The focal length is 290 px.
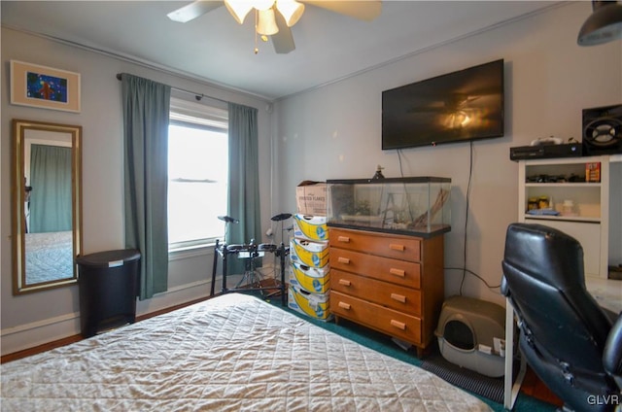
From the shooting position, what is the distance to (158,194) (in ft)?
9.54

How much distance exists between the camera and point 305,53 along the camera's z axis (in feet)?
8.64

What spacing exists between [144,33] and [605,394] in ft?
11.1

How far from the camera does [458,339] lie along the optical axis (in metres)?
2.05

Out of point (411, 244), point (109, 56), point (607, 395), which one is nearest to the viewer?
point (607, 395)

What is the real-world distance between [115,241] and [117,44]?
1762 mm

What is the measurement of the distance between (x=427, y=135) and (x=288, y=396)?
89.4 inches

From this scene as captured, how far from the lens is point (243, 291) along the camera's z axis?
10.4ft

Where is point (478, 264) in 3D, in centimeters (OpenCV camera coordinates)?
(136, 48, 231)

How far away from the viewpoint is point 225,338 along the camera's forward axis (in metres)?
1.27

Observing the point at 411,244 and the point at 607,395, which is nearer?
the point at 607,395

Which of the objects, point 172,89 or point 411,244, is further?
point 172,89

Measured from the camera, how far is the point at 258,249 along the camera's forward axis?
3061mm

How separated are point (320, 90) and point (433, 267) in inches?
94.2

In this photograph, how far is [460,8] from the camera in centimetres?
199

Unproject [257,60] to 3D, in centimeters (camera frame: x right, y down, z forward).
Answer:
(-53, -142, 279)

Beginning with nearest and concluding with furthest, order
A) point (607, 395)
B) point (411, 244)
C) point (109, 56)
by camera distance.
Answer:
point (607, 395) < point (411, 244) < point (109, 56)

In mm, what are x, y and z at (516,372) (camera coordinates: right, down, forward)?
(1404, 1139, 1950)

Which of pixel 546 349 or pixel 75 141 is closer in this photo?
pixel 546 349

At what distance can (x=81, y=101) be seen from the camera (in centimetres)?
249

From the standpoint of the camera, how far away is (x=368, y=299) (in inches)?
94.3

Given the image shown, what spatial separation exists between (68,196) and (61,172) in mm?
207

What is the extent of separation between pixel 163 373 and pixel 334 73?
9.83ft
